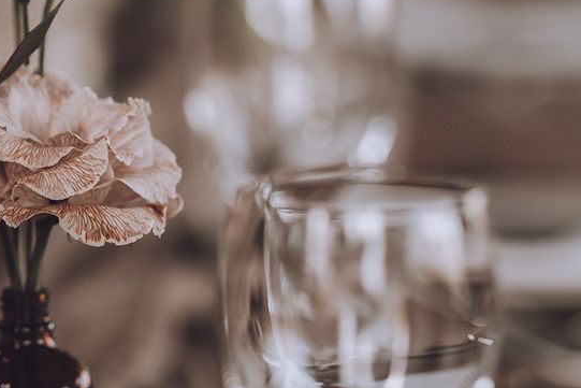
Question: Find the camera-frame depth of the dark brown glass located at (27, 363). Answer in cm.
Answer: 47.6 centimetres

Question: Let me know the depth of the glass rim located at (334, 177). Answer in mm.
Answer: 539 millimetres

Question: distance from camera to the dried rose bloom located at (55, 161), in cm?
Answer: 43.5 centimetres

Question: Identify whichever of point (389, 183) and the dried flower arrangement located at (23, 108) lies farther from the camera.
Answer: Point (389, 183)

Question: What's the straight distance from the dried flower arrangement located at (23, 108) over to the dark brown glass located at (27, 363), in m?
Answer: 0.076 metres

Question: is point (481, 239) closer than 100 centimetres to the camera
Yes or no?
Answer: Yes

